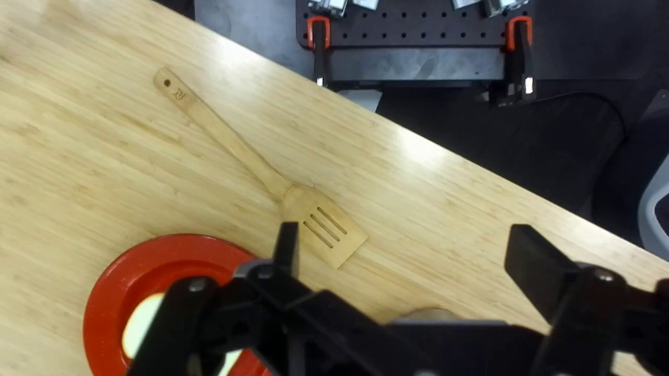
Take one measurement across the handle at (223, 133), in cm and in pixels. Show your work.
Real span ~ 19.8 cm
Endpoints: (157, 73), (286, 192)
Span in pixels = sqrt((286 - 157)**2 + (192 - 73)**2) = 176 px
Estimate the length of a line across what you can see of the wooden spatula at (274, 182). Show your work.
Real span ~ 30.2 cm
Endpoints: (161, 69), (349, 256)
Span in pixels = sqrt((349 - 161)**2 + (256 - 69)**2) = 265 px
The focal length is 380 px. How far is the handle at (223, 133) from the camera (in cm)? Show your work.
Depth = focal length * real span / span in pixels = 380 * 19.8 / 176 = 42.8 cm
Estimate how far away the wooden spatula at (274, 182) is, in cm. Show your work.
Depth = focal length * real span / span in pixels = 380 * 30.2 / 265 = 43.3 cm
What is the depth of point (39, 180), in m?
0.458
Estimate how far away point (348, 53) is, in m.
0.516
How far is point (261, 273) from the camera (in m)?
0.113
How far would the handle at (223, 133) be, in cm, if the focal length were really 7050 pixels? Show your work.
Depth = focal length * real span / span in pixels = 7050 * 19.8 / 176 = 793.1 cm
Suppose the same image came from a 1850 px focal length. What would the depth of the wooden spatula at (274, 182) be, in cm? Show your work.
Depth = focal length * real span / span in pixels = 1850 * 30.2 / 265 = 210.8 cm
